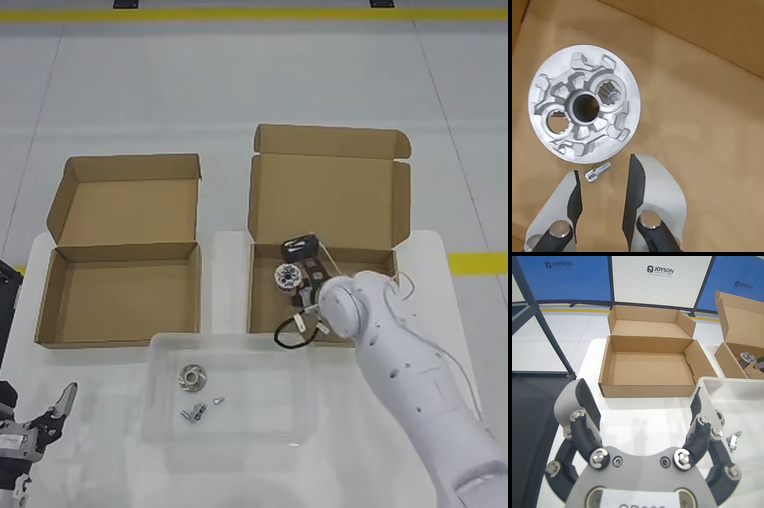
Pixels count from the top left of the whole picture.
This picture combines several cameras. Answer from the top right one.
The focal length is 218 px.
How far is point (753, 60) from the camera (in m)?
0.126
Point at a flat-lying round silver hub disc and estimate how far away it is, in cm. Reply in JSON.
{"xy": [584, 103], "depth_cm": 10.9}
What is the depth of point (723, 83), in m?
0.150
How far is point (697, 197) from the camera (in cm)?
17.0
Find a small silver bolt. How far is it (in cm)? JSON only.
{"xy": [597, 173], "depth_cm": 17.0}
